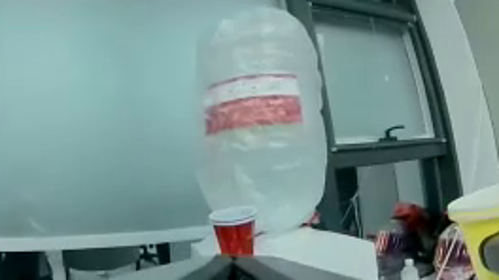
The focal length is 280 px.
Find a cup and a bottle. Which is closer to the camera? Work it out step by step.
Cup: pixel (231, 224), depth ~ 39.5 cm
Bottle: pixel (261, 80), depth ~ 52.2 cm
Comparison: 39.5 < 52.2
Answer: cup
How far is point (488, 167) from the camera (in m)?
1.159
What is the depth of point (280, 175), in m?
0.489
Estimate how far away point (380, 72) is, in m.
1.475
